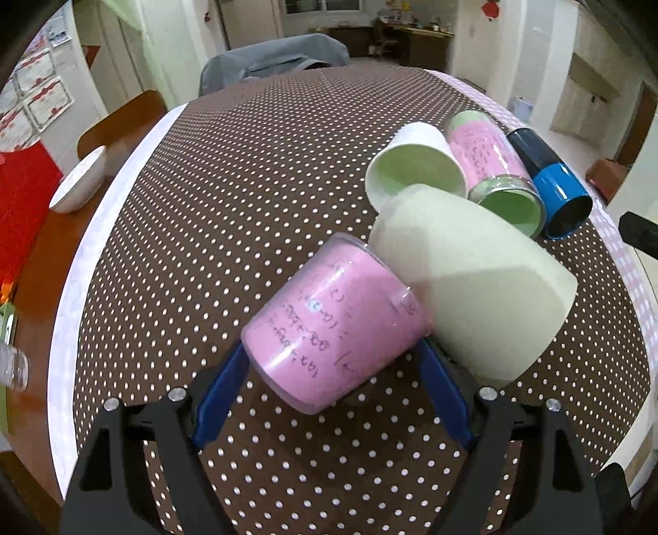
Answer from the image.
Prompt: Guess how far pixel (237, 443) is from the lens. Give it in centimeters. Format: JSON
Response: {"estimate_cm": 11.0}

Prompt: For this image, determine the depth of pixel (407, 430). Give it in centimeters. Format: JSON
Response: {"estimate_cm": 10.9}

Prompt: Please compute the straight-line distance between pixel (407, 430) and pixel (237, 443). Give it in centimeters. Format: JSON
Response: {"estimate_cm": 9.0}

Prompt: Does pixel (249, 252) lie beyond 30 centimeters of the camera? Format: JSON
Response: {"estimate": false}

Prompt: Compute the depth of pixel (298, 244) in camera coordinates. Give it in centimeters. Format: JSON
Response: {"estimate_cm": 17.3}

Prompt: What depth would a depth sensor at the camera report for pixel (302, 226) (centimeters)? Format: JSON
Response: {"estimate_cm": 18.1}

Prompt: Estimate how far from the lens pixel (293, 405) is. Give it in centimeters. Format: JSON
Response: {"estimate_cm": 9.2}

